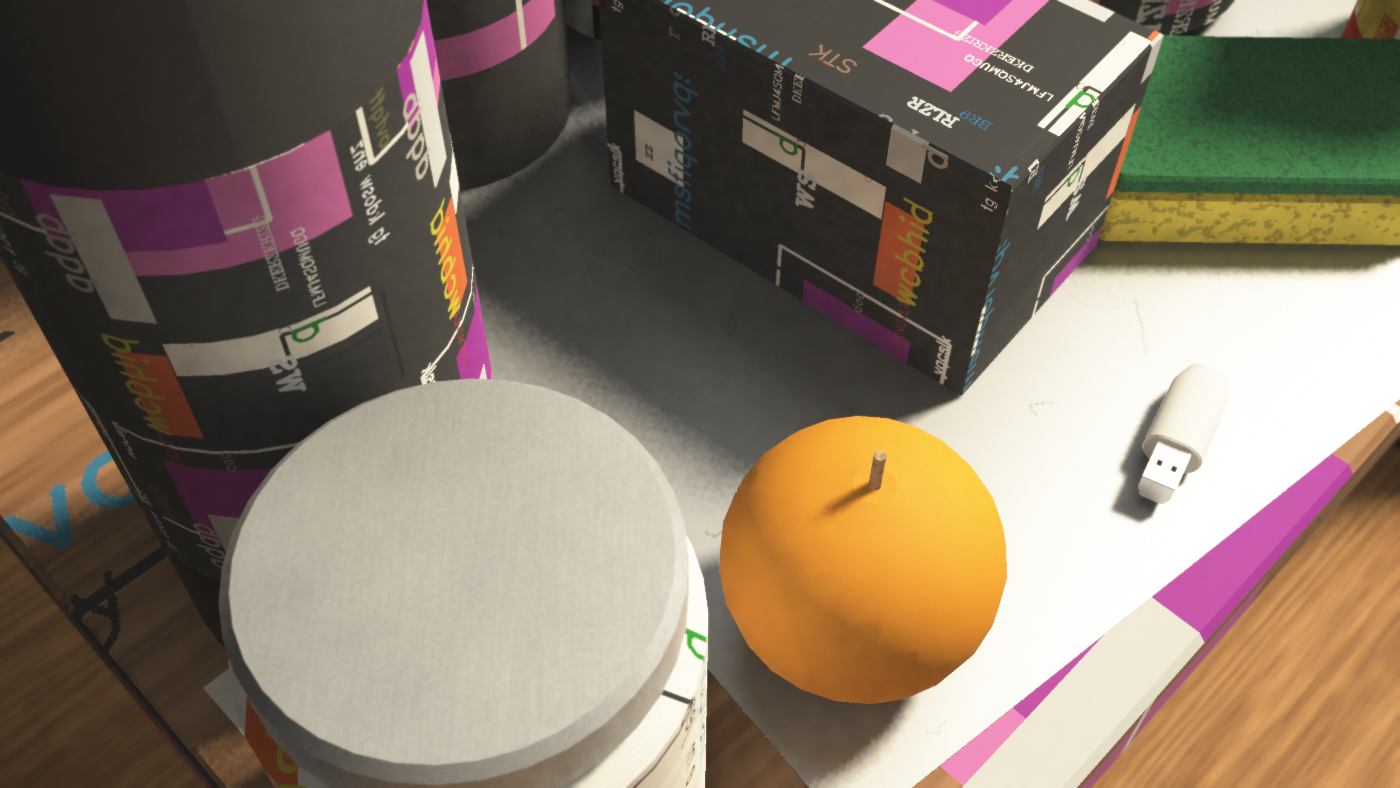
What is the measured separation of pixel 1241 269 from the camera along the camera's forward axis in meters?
0.390

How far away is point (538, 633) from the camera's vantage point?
20.8 centimetres

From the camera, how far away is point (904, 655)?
0.278 meters

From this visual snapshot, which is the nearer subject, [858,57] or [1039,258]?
[858,57]

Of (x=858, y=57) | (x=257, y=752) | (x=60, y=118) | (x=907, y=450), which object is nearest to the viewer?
(x=60, y=118)

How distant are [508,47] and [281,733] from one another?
224mm

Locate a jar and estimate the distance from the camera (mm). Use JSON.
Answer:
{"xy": [468, 601], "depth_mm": 212}

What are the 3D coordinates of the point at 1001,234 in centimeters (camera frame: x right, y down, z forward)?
(6.6, -3.5, 31.6)

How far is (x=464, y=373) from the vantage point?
27.1cm

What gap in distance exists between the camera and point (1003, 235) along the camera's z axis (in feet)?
1.043

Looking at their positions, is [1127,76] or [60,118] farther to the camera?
[1127,76]

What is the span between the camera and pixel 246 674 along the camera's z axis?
20.5 cm

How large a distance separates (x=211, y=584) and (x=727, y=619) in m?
0.111

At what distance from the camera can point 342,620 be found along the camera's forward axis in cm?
21.0

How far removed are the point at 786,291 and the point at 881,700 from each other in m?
0.129

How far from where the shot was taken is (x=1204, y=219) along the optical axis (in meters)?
0.386

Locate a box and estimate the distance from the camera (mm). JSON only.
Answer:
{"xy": [882, 151], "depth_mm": 324}

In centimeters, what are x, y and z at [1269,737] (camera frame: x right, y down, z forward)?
(49.6, 29.9, 125.8)

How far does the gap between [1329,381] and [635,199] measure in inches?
7.43
